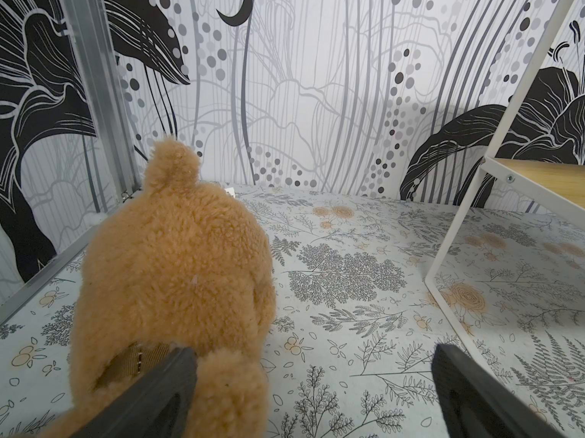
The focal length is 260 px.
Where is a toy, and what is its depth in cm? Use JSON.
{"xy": [177, 268], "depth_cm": 14.9}
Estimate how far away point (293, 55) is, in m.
0.412
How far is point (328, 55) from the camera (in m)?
0.415
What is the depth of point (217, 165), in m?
0.491
